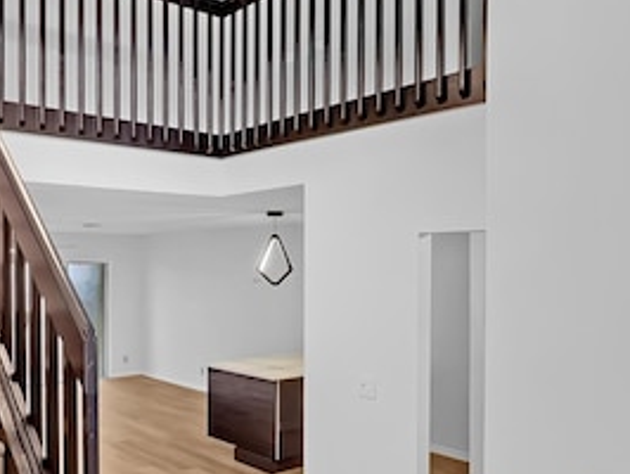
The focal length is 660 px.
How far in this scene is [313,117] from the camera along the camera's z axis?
3922 millimetres

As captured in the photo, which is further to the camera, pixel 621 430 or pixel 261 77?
pixel 261 77

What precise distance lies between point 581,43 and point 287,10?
9.77 feet

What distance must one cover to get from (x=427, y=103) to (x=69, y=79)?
3.01m

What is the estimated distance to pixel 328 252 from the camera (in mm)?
3864

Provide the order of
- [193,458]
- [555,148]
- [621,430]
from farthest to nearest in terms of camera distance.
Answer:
1. [193,458]
2. [555,148]
3. [621,430]

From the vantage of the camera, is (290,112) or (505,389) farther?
(290,112)

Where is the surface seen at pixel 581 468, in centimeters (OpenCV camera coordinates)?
(57, 51, 149)

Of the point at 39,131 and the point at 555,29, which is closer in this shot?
the point at 555,29

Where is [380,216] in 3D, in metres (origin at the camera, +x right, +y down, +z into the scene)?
(0.31, -0.08, 3.58)

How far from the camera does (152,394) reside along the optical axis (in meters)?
8.28

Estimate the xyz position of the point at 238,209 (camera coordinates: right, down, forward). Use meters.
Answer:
(-0.63, -0.19, 5.06)

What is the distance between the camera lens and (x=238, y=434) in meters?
5.65

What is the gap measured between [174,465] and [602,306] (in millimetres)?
4700

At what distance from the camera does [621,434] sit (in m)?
1.34

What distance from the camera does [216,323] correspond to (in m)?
8.43

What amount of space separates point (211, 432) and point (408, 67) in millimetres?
3599

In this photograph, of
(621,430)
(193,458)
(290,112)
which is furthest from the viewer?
(193,458)

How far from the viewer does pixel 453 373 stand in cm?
634

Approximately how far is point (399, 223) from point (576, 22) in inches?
75.2

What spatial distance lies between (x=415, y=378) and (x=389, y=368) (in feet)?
0.54

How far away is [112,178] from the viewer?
12.5 feet

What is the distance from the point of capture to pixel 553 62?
173cm
